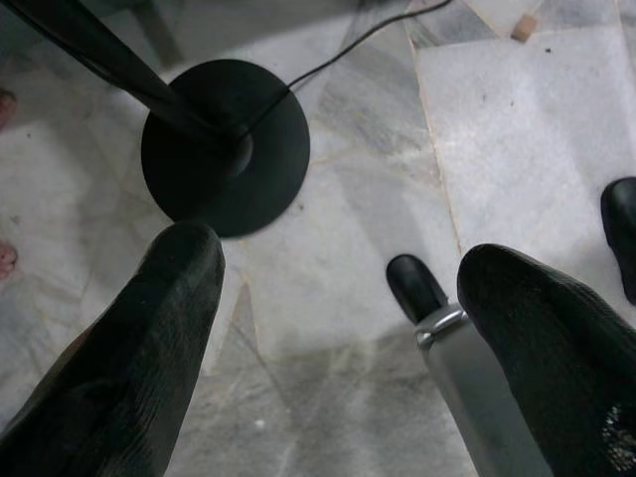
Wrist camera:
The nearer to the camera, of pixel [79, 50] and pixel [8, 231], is pixel [79, 50].
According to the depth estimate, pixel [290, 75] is 65.1 centimetres from the camera.
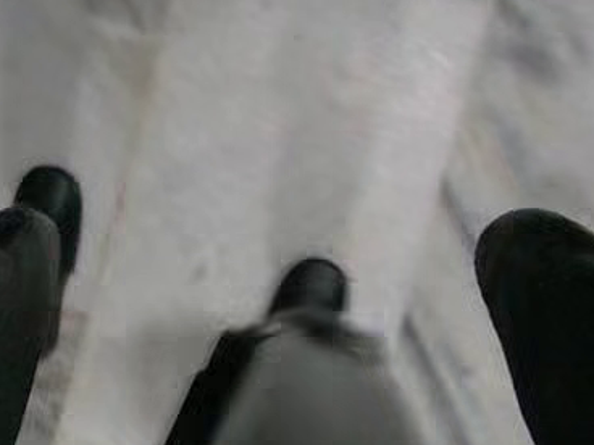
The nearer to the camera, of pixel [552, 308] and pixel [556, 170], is pixel [552, 308].
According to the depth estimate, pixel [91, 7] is 60.0 centimetres from the camera.
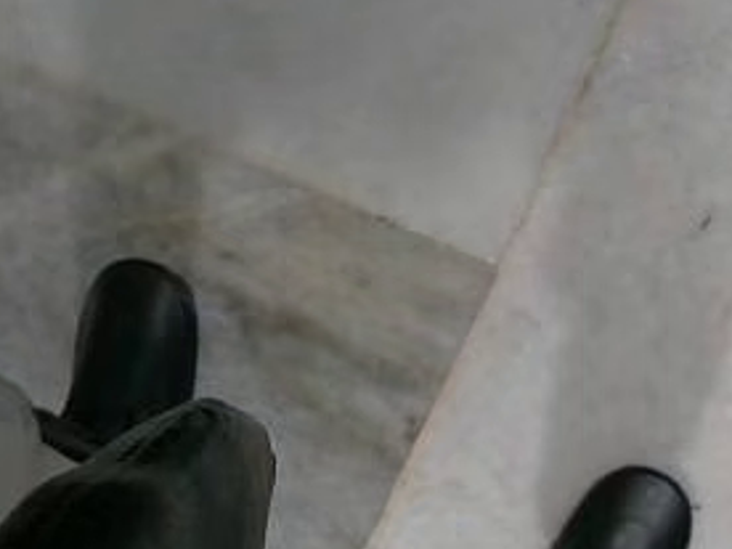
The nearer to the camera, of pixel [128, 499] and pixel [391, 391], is pixel [128, 499].
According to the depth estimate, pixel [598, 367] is 59.4 centimetres from the camera.
